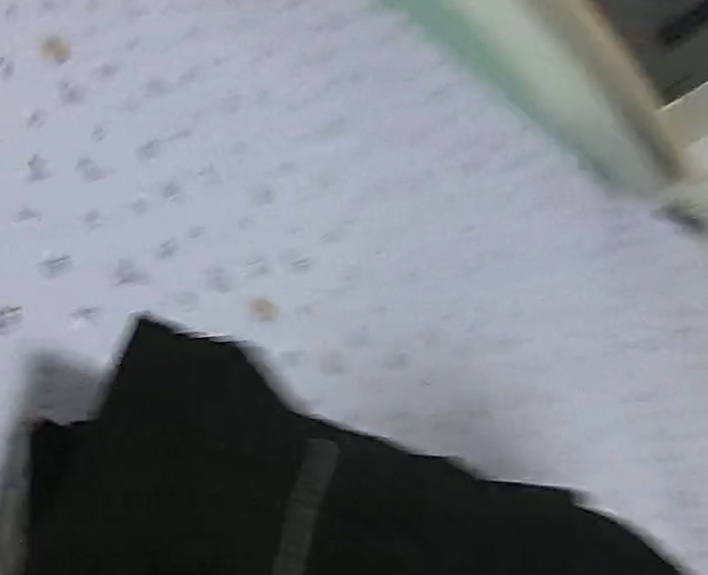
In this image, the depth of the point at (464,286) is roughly 54 centimetres.
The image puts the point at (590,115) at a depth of 93 centimetres.
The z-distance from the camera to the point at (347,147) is 49 centimetres.
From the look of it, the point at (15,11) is 30 centimetres from the camera.
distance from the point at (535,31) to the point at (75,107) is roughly 71 centimetres
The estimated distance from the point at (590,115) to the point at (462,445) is 70 centimetres.
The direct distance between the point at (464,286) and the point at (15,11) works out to 40 centimetres.
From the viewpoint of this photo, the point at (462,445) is 44 centimetres away.
